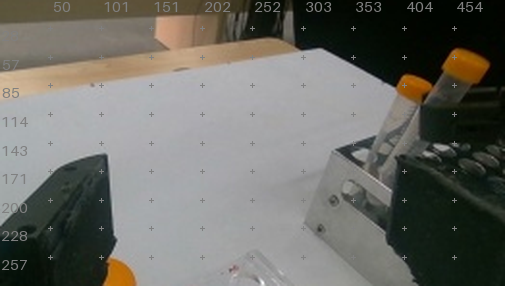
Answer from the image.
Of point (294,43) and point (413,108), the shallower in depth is point (413,108).
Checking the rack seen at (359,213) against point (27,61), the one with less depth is the rack seen at (359,213).
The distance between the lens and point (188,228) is 31 centimeters.
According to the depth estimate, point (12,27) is 213 centimeters from the camera.
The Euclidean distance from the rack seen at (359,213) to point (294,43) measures 145 centimeters.
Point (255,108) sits 49 centimeters from the camera.
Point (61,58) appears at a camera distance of 194 centimeters.
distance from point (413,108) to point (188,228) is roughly 18 centimeters
